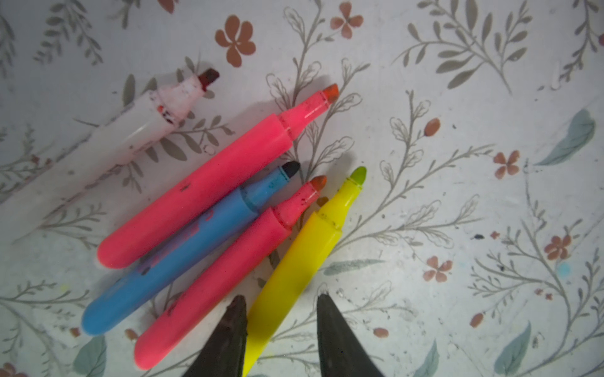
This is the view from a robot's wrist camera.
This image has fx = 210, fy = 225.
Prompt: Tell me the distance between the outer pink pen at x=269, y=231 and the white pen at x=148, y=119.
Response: around 61 millimeters

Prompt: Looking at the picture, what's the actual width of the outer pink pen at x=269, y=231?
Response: around 14 millimeters

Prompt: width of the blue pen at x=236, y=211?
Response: around 15 millimeters

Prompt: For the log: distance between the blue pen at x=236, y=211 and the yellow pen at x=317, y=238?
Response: around 35 millimeters

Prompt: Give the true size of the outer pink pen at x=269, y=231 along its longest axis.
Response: around 120 millimeters

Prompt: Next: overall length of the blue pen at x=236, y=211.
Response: around 119 millimeters

